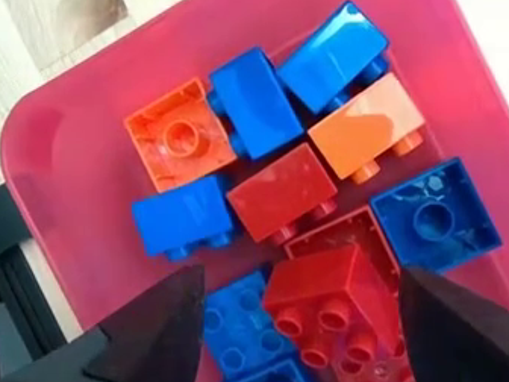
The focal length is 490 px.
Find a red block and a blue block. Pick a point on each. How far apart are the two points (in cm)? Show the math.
Red block: pixel (291, 190), depth ~ 15.6 cm
Blue block: pixel (429, 211), depth ~ 15.8 cm
Difference in the image plane ~ 4.5 cm
Depth difference = 15.8 - 15.6 = 0.2 cm
Distance = sqrt(difference in the image plane**2 + depth difference**2) = sqrt(4.5**2 + 0.2**2) = 4.5 cm
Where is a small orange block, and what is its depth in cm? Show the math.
Position in the image: (177, 132)
Opposite edges: (159, 98), (199, 176)
Size in pixels = sqrt((199 - 159)**2 + (176 - 98)**2) = 88 px
Physical size ~ 2.8 cm
Distance from the camera = focal length * physical size / size in pixels = 490 * 2.8 / 88 = 15.6 cm
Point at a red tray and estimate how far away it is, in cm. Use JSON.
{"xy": [76, 175], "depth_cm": 16.8}
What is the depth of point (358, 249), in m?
0.16
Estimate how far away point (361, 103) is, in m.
0.15
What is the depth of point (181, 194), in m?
0.16
